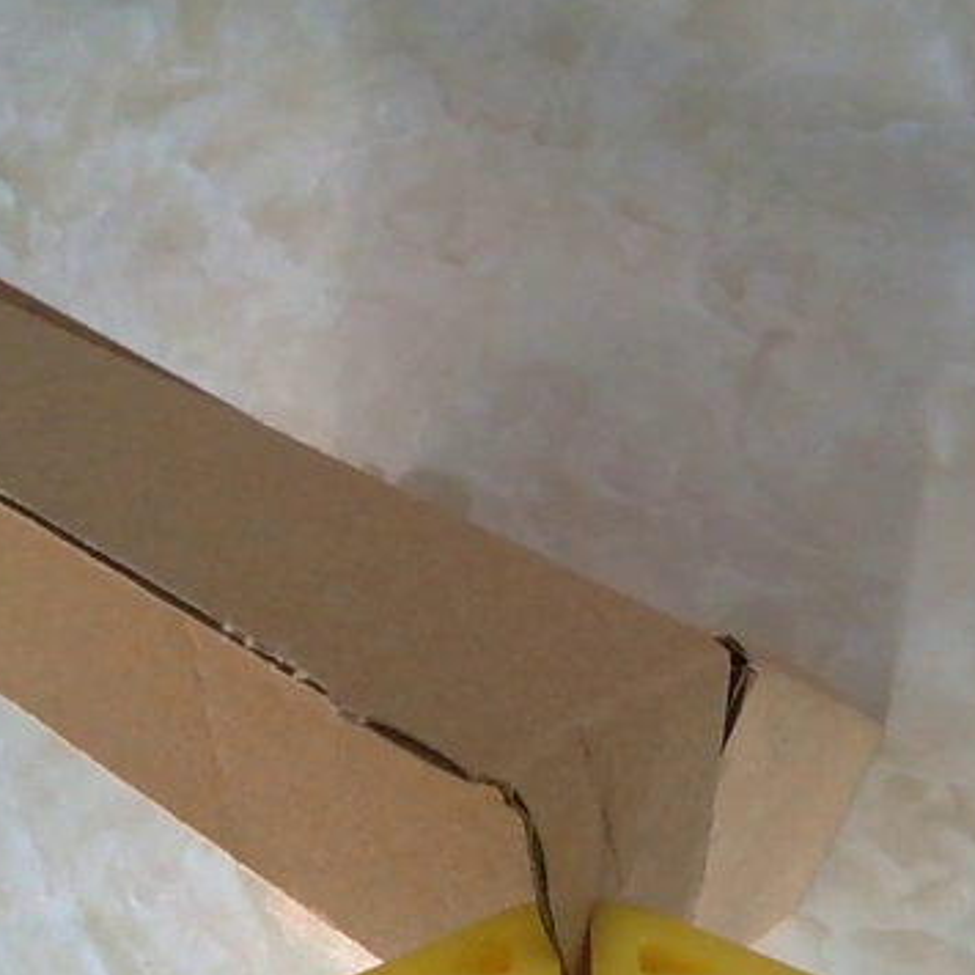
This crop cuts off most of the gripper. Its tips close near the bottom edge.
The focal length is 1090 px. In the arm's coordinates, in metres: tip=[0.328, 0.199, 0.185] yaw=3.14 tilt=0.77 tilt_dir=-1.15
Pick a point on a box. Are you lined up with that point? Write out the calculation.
Box: pixel (146, 514)
Spot straight below the gripper: (847, 870)
Error right in the image ≈ -0.044 m
Error up in the image ≈ 0.042 m
Image right, in the arm's axes = (cos(yaw), sin(yaw)) = (cos(3.14), sin(3.14)) = (-1.000, 0.002)
Image up, in the arm's axes = (-sin(yaw), cos(yaw)) = (-0.002, -1.000)
Move = error right × image right + error up × image up = -0.044 × (-1.000, 0.002) + 0.042 × (-0.002, -1.000) = (0.044, -0.042) m
Target = tip + move = (0.328, 0.199) + (0.044, -0.042) = (0.372, 0.157) m
Distance to move = √(0.044² + (-0.042)²) = 0.061 m
Lined up (within 0.02 m)? 0.061 ≥ 0.02, so no
